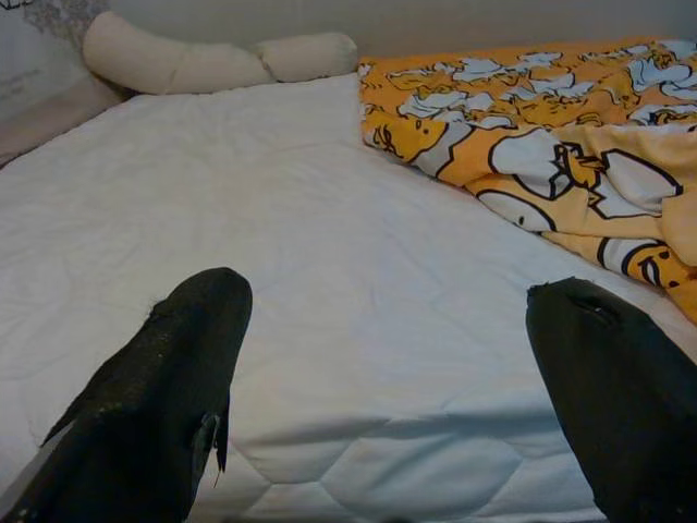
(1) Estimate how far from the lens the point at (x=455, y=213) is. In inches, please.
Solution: about 22.5 inches
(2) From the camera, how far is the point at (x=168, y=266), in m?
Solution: about 0.539 meters
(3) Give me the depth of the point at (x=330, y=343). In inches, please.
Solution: about 16.1 inches
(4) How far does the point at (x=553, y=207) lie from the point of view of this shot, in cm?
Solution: about 51.4 centimeters
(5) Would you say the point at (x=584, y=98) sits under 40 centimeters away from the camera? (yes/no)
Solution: no
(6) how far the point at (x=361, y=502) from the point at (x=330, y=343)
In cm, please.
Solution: about 13.1 centimeters
